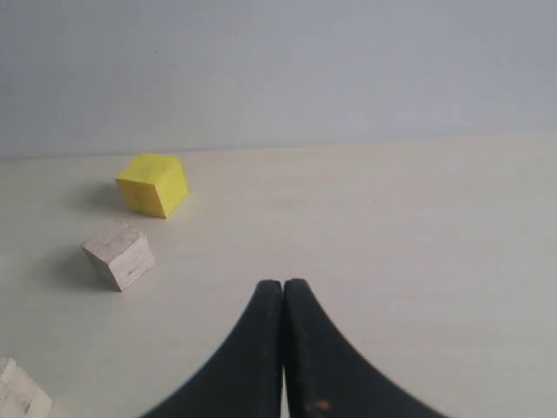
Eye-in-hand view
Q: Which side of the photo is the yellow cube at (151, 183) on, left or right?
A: left
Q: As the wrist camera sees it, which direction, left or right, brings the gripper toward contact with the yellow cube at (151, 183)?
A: left
